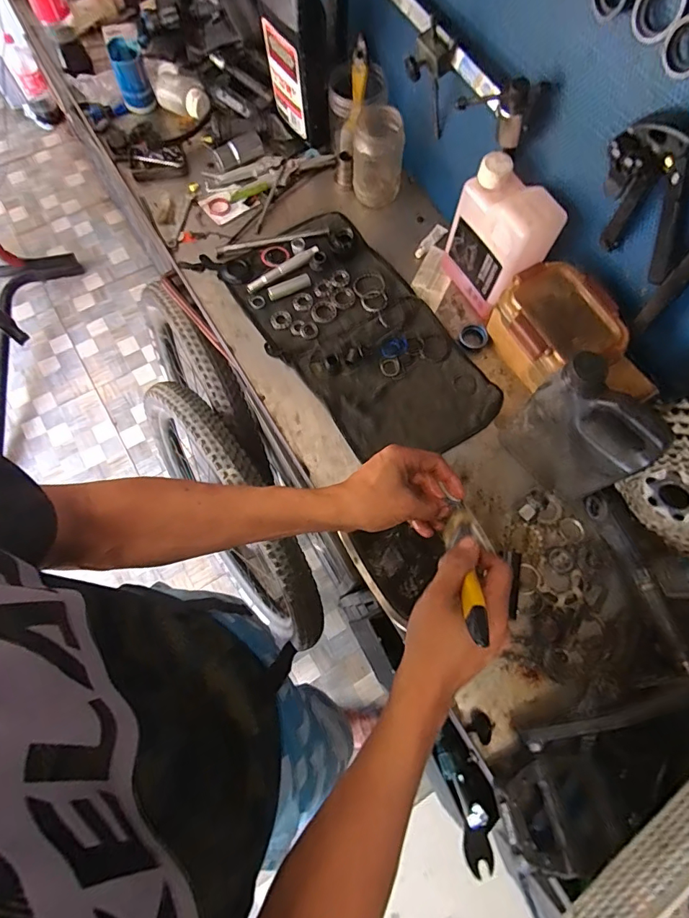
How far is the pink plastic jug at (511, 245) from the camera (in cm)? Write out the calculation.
Edges: (543, 186), (452, 282)
Actual span ≈ 17.9 cm
Span in pixels = √((543 − 452)² + (282 − 186)²) = 132 px
Focal length ≈ 450 px
Depth = focal length × actual span ÷ span in pixels = 450 × 17.9 ÷ 132 = 61.0 cm
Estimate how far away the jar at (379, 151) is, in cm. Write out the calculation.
Edges: (383, 104), (371, 208)
Actual span ≈ 16.2 cm
Span in pixels = √((383 − 371)² + (208 − 104)²) = 105 px
Depth = focal length × actual span ÷ span in pixels = 450 × 16.2 ÷ 105 = 69.4 cm
